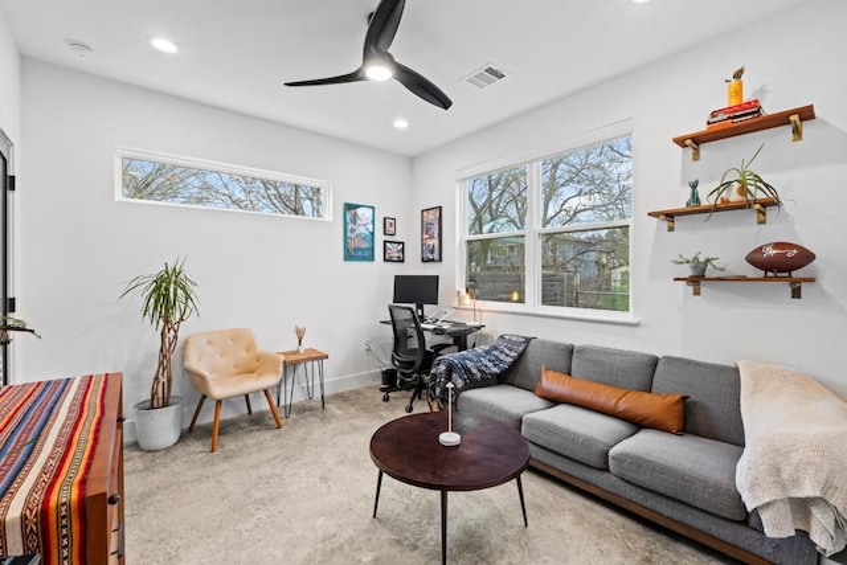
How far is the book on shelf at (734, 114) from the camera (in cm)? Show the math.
Edge pixels: (706, 121), (762, 106)
Real size ≈ 34.8 cm
Size in pixels = √((762 − 706)² + (121 − 106)²) = 58 px
Focal length ≈ 400 px
Distance from the camera = focal length × real size ÷ size in pixels = 400 × 34.8 ÷ 58 = 240.0 cm
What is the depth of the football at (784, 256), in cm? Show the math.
Edge pixels: (744, 258), (816, 258)
Real size ≈ 39.3 cm
Size in pixels = 816 − 744 = 72 px
Distance from the camera = focal length × real size ÷ size in pixels = 400 × 39.3 ÷ 72 = 218.3 cm
